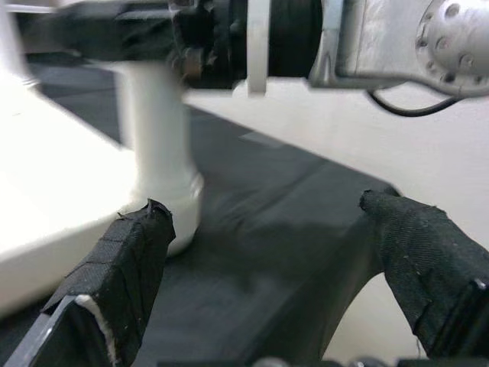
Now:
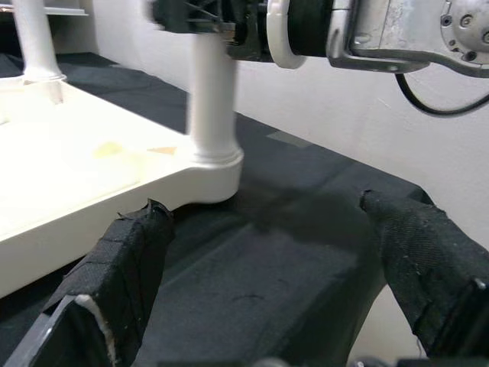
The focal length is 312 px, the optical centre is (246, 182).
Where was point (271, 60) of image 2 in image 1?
moved
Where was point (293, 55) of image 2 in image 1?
moved
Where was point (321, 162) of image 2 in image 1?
[295, 162]
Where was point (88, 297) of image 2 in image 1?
on the gripper
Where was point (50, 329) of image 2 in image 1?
on the gripper
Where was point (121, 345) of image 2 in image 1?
on the gripper
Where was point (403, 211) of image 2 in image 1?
on the gripper
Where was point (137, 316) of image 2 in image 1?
on the gripper
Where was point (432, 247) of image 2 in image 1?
on the gripper
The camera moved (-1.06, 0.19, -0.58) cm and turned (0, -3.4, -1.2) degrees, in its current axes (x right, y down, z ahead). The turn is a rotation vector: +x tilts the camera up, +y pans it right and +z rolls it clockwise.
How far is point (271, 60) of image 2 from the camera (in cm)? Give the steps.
Same point in image 1: it moved, so can't triangulate
Estimated depth ≈ 21.8 cm
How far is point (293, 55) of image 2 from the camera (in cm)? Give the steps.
Same point in image 1: it moved, so can't triangulate
Estimated depth ≈ 20.7 cm
